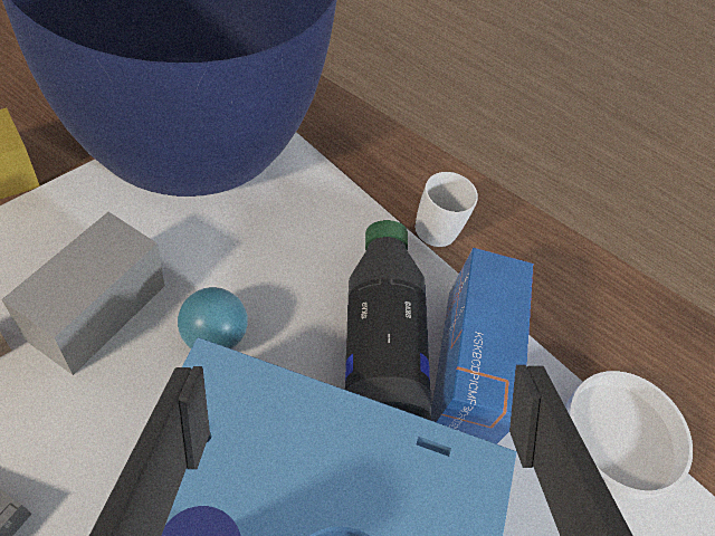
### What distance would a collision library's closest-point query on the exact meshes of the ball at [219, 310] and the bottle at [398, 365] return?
6.3 centimetres

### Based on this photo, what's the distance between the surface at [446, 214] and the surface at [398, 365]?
13.2 centimetres

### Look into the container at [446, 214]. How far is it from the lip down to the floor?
4.0 centimetres

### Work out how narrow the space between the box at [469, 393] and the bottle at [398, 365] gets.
0.5 centimetres

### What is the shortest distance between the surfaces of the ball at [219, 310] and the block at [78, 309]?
2.9 centimetres

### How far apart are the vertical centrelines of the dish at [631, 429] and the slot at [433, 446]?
14.7 centimetres

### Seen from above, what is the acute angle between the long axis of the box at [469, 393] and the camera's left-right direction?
78°

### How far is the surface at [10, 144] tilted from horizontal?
1°

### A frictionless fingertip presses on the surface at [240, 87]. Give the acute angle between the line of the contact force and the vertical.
89°

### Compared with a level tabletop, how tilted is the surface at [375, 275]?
27°

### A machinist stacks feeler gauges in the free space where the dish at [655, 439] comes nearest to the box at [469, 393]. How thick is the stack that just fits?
4.3 centimetres

